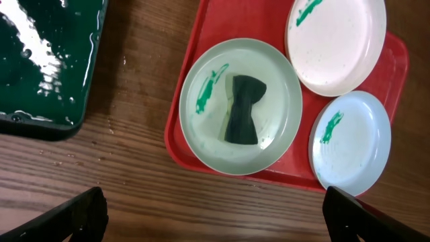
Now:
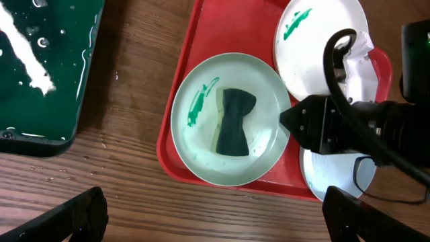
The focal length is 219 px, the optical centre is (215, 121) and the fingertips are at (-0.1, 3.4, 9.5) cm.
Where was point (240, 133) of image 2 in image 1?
[249, 121]
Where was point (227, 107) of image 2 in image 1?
[237, 95]
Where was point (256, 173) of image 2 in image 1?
[265, 162]
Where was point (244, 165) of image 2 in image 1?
[252, 154]
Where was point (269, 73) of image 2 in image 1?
[280, 61]
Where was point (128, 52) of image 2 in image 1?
[136, 36]
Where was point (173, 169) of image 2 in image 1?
[180, 156]
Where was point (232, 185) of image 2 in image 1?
[240, 174]
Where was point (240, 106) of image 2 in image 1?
[250, 94]
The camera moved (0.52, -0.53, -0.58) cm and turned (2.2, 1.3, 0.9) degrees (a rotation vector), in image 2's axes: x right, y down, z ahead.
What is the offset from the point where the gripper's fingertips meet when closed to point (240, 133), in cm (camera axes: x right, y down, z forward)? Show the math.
Same point in image 1: (249, 121)
Lens distortion: small
With the camera's turn undone = (249, 121) rotated by (-2.2, -1.3, -0.9) degrees = (244, 129)
Disparity in x = 244 - 240 = 4 px, too small to triangulate
Estimated depth ~ 29.7 cm
Right of the camera = (x - centre x) * depth / focal length = (240 - 215) * 29.7 / 219 = 3.4 cm
Down from the camera = (y - centre y) * depth / focal length = (133 - 121) * 29.7 / 219 = 1.6 cm
From the fingertips = (right, down, depth) - fingertips = (3.4, 1.6, 29.7) - (-0.1, 3.4, 9.5) = (3.5, -1.8, 20.2) cm
Between the fingers? no
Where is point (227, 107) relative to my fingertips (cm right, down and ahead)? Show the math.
Same point in image 1: (237, 95)
Lens distortion: small
With the camera's turn undone = (237, 95) rotated by (-2.2, -1.3, -0.9) degrees = (232, 103)
Disparity in x = 232 - 227 = 5 px, too small to triangulate
Estimated depth ~ 29.6 cm
Right of the camera = (x - centre x) * depth / focal length = (227 - 215) * 29.6 / 219 = 1.6 cm
Down from the camera = (y - centre y) * depth / focal length = (107 - 121) * 29.6 / 219 = -1.9 cm
From the fingertips = (right, down, depth) - fingertips = (1.6, -1.9, 29.6) - (-0.1, 3.4, 9.5) = (1.7, -5.3, 20.1) cm
Between the fingers? no
